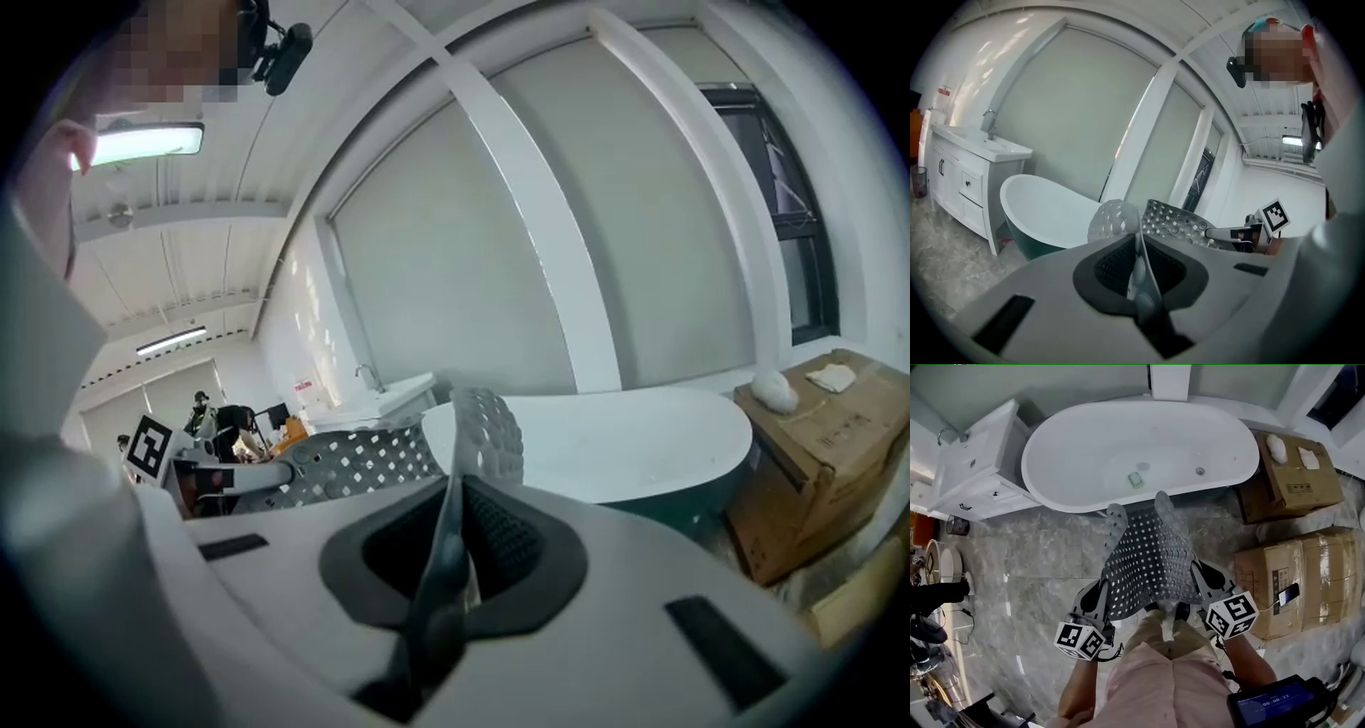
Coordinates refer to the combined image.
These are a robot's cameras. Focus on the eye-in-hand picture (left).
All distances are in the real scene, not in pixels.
the spot at pixel [400, 267] → the spot at pixel [378, 321] length: 1.7 feet
the spot at pixel [320, 236] z distance from camera: 5.2 feet
the spot at pixel [398, 233] camera depth: 4.4 feet
